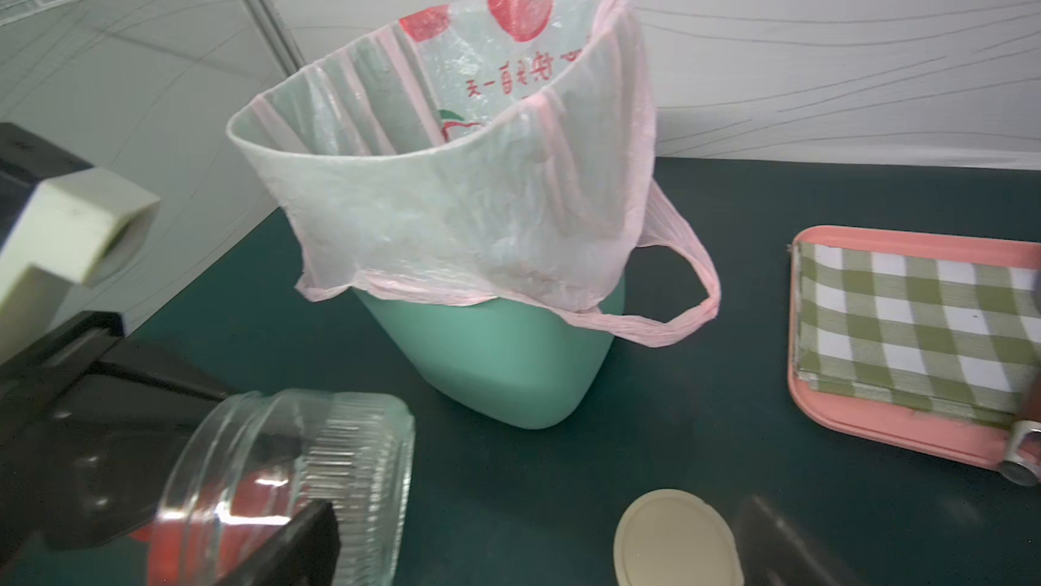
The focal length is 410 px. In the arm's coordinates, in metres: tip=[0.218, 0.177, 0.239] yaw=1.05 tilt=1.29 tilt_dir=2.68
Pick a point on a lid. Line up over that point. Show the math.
Lid: pixel (678, 565)
Spot straight below the gripper: below the picture
Error right in the picture ≈ 0.052 m
Error up in the picture ≈ 0.046 m
Picture right, in the arm's axes = (cos(yaw), sin(yaw)) = (cos(1.05), sin(1.05)) = (0.498, 0.867)
Picture up, in the arm's axes = (-sin(yaw), cos(yaw)) = (-0.867, 0.498)
Move = error right × picture right + error up × picture up = 0.052 × (0.498, 0.867) + 0.046 × (-0.867, 0.498) = (-0.014, 0.068) m
New position = tip + move = (0.218, 0.177) + (-0.014, 0.068) = (0.204, 0.245) m
Distance to move = √((-0.014)² + 0.068²) = 0.069 m
Already lined up (within 0.02 m)? 0.069 ≥ 0.02, so no
